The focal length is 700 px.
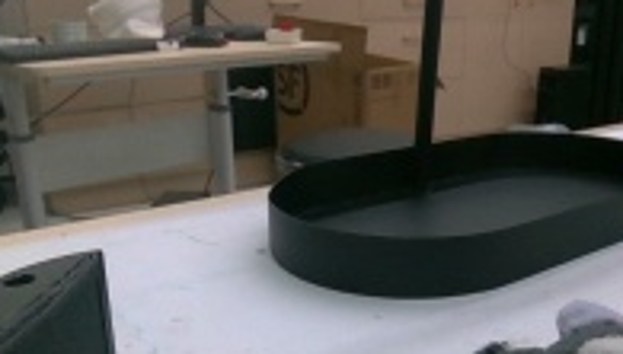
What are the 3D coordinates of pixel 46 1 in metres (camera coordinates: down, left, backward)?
(-0.466, 0.705, -1.981)

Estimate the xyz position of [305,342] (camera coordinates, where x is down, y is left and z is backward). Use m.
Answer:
(0.067, 0.002, -0.276)

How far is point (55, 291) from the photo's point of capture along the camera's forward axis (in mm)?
84

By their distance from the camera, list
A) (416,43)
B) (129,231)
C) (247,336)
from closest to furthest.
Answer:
1. (247,336)
2. (129,231)
3. (416,43)

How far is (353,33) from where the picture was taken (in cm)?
229.7

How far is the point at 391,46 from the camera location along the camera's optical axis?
3006mm

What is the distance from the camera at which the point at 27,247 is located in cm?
39.7

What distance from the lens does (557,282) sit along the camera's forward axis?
0.325 metres

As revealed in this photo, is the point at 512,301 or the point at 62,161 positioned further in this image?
the point at 62,161

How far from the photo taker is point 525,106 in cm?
339.2

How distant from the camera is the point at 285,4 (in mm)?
2710

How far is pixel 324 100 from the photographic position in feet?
8.064

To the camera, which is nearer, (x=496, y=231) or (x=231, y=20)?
(x=496, y=231)

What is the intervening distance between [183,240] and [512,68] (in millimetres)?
3135

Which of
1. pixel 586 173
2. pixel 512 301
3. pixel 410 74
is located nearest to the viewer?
pixel 512 301

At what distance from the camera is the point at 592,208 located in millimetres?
352

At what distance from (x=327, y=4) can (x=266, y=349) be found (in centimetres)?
264.2

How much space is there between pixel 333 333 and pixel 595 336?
0.424ft

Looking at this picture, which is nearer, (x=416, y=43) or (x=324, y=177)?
(x=324, y=177)

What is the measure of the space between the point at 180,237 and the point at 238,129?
2269 mm

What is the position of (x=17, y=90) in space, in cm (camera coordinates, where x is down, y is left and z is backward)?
(-19.5, 67.5, -169.4)

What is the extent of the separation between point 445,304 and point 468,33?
2.981 m

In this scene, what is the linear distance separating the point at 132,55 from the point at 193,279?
1260mm
